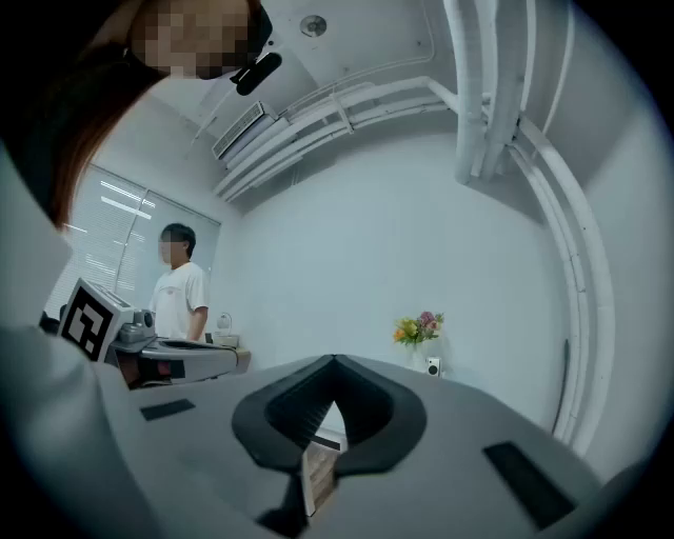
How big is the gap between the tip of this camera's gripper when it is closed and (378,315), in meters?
0.95

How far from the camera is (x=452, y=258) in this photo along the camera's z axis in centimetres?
84.9

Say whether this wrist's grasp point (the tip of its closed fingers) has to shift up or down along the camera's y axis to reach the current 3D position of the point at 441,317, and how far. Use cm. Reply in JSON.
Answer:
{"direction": "down", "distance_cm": 14.5}

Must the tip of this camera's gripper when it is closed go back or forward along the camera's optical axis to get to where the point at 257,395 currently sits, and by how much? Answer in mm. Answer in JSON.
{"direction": "back", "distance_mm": 55}

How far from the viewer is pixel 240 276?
180.2 centimetres

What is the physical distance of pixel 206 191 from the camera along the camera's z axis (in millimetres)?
1656

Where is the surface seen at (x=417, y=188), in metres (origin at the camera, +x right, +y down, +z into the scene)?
(0.608, -0.640, 1.038)

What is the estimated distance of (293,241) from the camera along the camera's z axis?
58.70 inches

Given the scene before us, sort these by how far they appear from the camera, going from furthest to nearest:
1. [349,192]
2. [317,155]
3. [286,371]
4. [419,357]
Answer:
[317,155], [349,192], [419,357], [286,371]

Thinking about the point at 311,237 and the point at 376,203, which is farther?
the point at 311,237

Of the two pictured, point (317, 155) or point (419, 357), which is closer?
point (419, 357)

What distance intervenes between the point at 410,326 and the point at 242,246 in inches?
83.35

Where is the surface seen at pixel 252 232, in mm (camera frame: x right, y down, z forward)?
(-1101, -547, 1901)

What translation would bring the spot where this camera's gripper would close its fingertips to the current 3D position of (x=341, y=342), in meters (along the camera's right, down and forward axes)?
(0.042, 0.425, 0.949)

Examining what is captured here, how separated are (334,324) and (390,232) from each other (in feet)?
2.53

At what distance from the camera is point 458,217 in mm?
871

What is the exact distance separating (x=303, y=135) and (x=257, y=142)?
490 millimetres

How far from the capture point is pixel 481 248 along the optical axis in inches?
30.33

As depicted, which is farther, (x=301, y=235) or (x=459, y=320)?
(x=301, y=235)

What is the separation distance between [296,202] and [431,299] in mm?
1557

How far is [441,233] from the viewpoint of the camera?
0.91 m

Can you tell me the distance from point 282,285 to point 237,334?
90.0cm

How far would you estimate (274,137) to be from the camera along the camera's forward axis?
1207 mm

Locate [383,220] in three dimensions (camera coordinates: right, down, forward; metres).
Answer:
(0.347, -0.394, 1.111)

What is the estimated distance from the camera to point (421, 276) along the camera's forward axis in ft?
3.00

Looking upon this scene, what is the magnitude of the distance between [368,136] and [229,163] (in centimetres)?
162.7

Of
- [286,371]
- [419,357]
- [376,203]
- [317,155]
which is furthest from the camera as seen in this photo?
[317,155]
